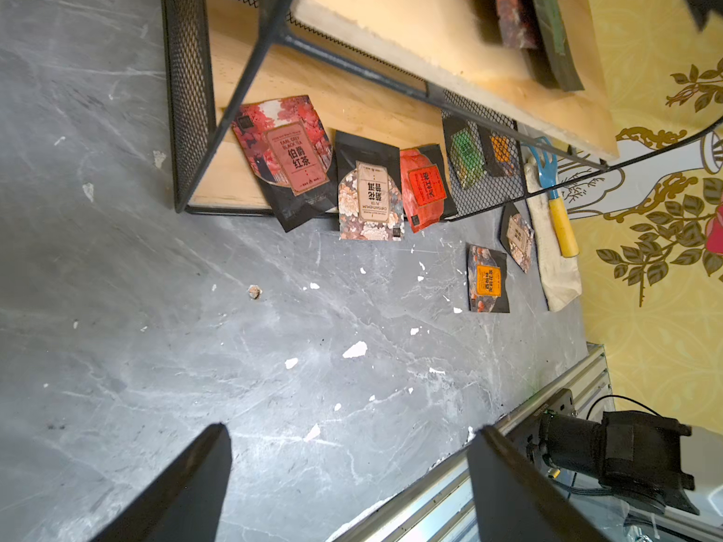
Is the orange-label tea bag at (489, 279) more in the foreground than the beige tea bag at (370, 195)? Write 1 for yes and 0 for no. 0
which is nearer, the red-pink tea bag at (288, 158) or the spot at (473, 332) The nearer one is the red-pink tea bag at (288, 158).
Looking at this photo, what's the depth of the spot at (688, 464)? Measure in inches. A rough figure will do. It's 13 inches away.
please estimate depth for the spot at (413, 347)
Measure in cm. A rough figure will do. The camera is 33 centimeters from the spot at (413, 347).
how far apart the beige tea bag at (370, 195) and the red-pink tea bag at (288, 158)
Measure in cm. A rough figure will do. About 8 centimeters.
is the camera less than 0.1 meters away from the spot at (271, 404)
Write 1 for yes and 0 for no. 0
